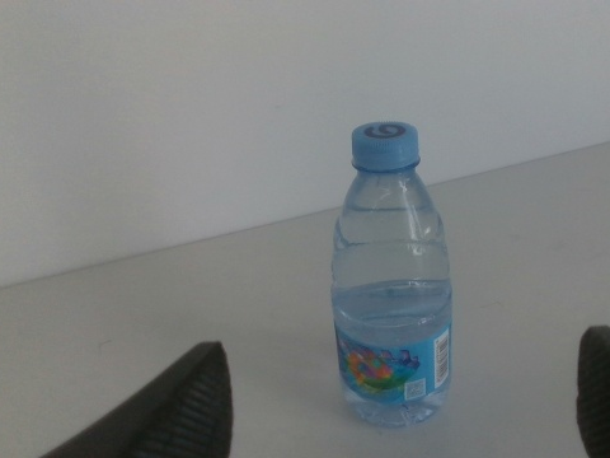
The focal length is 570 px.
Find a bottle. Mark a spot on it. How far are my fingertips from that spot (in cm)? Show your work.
Where the fingertips would meet: at (408, 377), depth ~ 11.9 cm
Bottle: at (392, 295), depth ~ 29.5 cm
Ahead = object depth - fingertip depth = 29.5 - 11.9 = 17.6 cm
Right of the fingertips ~ -0.2 cm
Down from the fingertips ~ 0.4 cm
Total distance = sqrt(ahead**2 + right**2 + down**2) = sqrt(17.6**2 + (-0.2)**2 + 0.4**2) = 17.6 cm
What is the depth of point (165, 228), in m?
0.526
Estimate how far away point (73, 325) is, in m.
0.438
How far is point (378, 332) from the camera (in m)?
0.303
